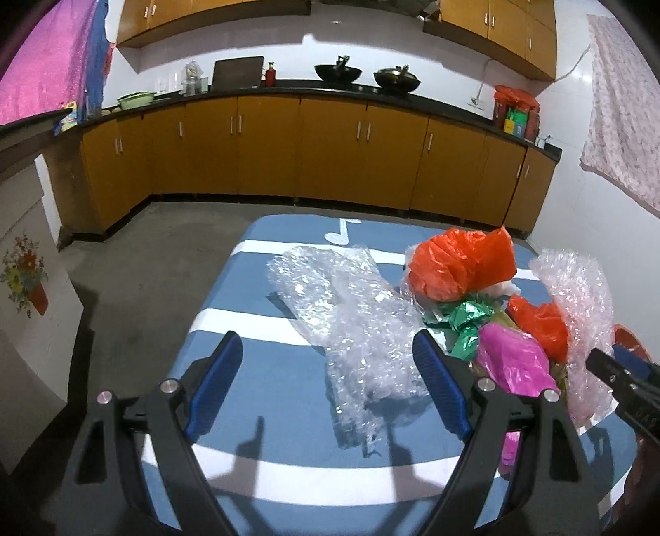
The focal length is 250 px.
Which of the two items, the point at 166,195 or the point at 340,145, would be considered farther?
the point at 166,195

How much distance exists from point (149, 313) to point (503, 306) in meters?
1.099

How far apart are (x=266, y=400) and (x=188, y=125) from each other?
170.2 centimetres

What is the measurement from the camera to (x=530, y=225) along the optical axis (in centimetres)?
156.7

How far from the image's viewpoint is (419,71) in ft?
4.665

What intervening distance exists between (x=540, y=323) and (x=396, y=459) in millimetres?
164

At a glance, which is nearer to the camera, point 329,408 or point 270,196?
point 329,408

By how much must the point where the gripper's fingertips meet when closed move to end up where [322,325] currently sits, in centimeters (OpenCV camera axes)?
(-0.5, 1.3, 8.1)

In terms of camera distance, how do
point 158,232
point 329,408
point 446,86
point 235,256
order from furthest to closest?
1. point 446,86
2. point 158,232
3. point 235,256
4. point 329,408

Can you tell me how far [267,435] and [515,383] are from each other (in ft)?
0.598

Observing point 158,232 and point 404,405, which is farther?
point 158,232

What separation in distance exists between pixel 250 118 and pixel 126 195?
3.192 feet

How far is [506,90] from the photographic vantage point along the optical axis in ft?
4.216

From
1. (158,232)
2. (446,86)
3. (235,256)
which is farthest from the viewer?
(446,86)

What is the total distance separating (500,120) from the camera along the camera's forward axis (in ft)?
4.758

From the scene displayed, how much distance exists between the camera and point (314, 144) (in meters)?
1.353

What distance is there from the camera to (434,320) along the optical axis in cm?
23.6

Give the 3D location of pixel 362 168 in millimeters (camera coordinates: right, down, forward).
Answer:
(202, -610, 1440)

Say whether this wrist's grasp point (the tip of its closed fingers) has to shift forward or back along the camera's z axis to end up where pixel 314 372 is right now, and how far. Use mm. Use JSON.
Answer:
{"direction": "forward", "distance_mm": 60}

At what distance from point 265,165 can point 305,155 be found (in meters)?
0.259

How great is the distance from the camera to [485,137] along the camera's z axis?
48.52 inches

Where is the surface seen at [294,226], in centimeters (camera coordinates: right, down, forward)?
(-5.2, -6.4, 37.6)

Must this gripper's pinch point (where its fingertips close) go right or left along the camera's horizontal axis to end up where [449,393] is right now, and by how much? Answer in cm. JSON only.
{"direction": "right", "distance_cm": 4.2}

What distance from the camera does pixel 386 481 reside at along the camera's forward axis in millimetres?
120

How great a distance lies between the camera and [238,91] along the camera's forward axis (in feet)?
3.733

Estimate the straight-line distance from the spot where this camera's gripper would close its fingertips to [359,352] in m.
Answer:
0.047

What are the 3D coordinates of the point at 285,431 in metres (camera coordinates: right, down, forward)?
(-0.030, 0.112, 0.147)
